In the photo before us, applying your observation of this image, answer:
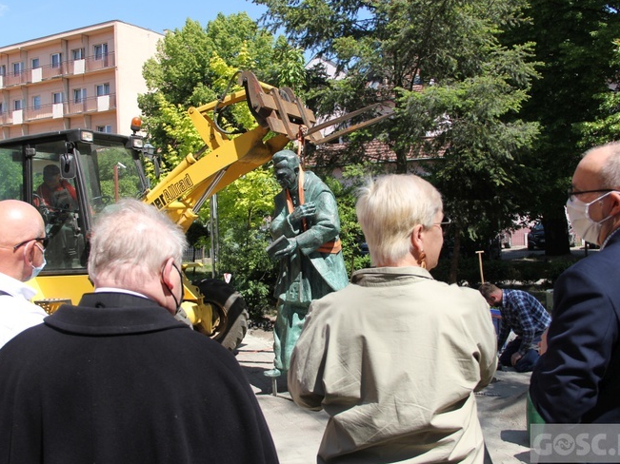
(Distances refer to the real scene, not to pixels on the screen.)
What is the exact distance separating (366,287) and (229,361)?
0.60 metres

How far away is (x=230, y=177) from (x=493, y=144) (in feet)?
25.1

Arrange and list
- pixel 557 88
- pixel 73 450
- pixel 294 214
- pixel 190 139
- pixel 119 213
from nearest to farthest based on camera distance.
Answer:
pixel 73 450, pixel 119 213, pixel 294 214, pixel 190 139, pixel 557 88

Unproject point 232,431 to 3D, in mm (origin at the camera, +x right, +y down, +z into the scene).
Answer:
(-188, 487, 1499)

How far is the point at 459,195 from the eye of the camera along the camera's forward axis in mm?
14975

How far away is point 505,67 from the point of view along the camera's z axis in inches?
524

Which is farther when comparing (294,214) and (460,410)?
(294,214)

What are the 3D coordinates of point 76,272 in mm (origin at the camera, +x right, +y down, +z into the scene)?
(-2488, 432, 6523)

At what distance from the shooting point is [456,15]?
12.6 m

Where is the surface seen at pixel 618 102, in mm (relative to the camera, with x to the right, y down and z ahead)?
(6121, -2580, 12312)

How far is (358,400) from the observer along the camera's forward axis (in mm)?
1918

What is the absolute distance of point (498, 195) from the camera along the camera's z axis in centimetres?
1501

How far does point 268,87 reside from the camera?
663 centimetres

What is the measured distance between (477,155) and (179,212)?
28.0ft

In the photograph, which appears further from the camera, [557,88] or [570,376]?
[557,88]

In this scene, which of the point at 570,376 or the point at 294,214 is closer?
the point at 570,376

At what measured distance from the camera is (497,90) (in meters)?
12.7

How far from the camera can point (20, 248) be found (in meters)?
2.44

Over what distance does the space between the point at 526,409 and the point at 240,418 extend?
4194 millimetres

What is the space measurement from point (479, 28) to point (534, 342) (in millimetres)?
7942

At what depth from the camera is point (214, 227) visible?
10.0m

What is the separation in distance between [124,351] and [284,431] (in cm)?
402

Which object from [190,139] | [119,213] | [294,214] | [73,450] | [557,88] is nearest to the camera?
[73,450]
